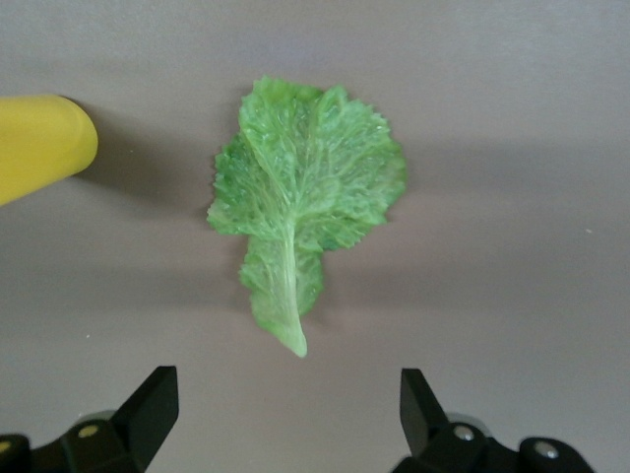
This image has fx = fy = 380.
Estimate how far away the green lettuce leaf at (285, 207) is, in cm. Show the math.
Physical size ~ 13.6 cm
Edges: (241, 281), (350, 101)
Apparent size = sqrt((350 - 241)**2 + (281 - 101)**2) = 210 px
Depth = focal length * physical size / apparent size = 380 * 13.6 / 210 = 24.6 cm
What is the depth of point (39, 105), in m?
0.20
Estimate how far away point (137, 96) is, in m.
0.23
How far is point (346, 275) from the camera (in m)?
0.28
